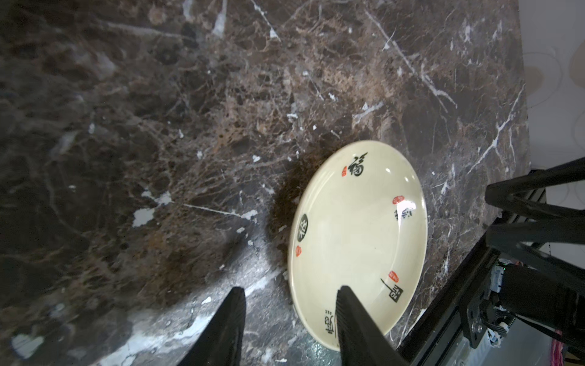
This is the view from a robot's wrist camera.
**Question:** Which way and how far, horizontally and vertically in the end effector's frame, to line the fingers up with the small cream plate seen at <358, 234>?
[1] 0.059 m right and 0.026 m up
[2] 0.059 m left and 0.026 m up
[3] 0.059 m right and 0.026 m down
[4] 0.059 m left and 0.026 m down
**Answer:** 3

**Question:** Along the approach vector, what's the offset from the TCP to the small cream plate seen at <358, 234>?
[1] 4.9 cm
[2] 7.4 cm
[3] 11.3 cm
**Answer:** 2

